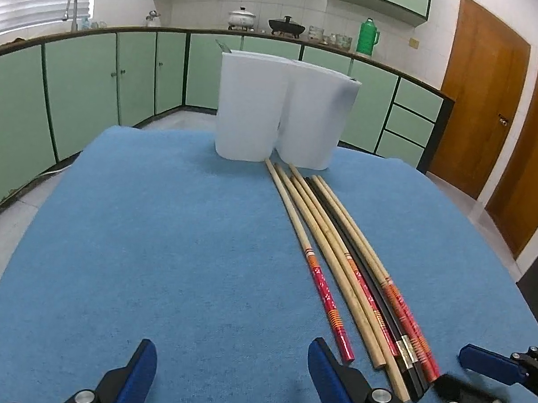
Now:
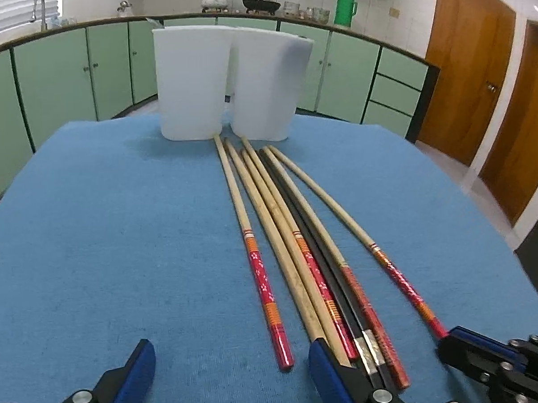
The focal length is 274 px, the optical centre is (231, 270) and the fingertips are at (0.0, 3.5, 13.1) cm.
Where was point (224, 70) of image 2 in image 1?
[281, 101]
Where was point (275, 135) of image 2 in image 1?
[318, 165]
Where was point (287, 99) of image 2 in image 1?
[333, 133]
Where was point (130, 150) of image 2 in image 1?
[186, 163]
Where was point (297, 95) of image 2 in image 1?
[341, 130]
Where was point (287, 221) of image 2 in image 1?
[339, 243]
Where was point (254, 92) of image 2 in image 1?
[305, 123]
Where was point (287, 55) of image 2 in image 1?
[339, 95]
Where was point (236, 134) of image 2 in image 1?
[283, 160]
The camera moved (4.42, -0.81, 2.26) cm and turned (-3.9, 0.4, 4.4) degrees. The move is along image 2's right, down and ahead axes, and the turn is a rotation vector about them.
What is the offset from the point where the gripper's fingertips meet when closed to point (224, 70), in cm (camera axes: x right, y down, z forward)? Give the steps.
Same point in image 1: (281, 101)
Lens distortion: too large to triangulate
Depth ≈ 20.1 cm
Right of the camera ≈ -0.7 cm
Down from the camera ≈ -18.4 cm
Offset = (right, down, depth) - fingertips = (-0.7, -18.4, 20.1) - (0.0, 3.5, 13.1) = (-0.7, -21.9, 7.0) cm
Would the fingertips close on that exact spot? no
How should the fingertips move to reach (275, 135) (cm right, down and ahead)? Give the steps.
Same point in image 1: (318, 165)
Lens distortion: too large to triangulate
Depth ≈ 27.1 cm
Right of the camera ≈ 4.8 cm
Down from the camera ≈ -14.7 cm
Offset = (right, down, depth) - fingertips = (4.8, -14.7, 27.1) - (0.0, 3.5, 13.1) = (4.8, -18.2, 14.0) cm
Would the fingertips close on that exact spot? no
